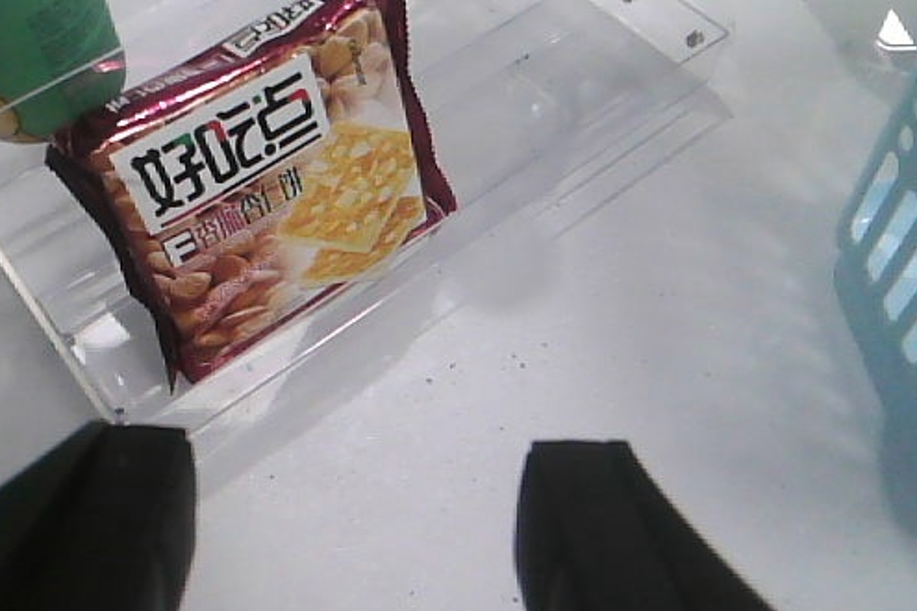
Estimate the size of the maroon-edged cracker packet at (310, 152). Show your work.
Actual span ≈ 13.5 cm
Opposite edges: (119, 259), (415, 94)
Span in the image = √((415 - 119)² + (259 - 94)²) = 339 px
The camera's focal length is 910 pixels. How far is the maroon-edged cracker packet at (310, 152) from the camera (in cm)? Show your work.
Distance from the camera = focal length · actual span / span in the image = 910 · 13.5 / 339 = 36.2 cm
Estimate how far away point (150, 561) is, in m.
0.091
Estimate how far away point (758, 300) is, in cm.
40.7
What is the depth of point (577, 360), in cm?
39.3
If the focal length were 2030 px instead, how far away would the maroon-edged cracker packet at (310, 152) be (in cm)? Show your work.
Distance from the camera = focal length · actual span / span in the image = 2030 · 13.5 / 339 = 80.8 cm
